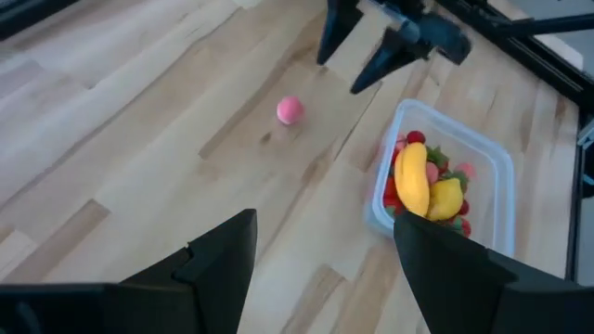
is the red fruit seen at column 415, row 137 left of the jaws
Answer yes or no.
No.

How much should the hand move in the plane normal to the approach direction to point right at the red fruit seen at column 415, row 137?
Right by 0.135 m / down by 0.035 m.

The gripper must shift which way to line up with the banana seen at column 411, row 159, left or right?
Right.

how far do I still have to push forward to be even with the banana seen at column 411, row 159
Approximately 0.234 m.

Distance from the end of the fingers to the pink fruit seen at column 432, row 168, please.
Approximately 0.312 m.

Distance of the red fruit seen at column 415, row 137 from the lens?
Approximately 0.379 m.

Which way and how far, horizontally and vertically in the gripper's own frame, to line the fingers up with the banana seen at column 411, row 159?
Right by 0.118 m / down by 0.051 m.

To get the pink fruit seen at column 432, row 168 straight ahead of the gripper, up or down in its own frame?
Down.

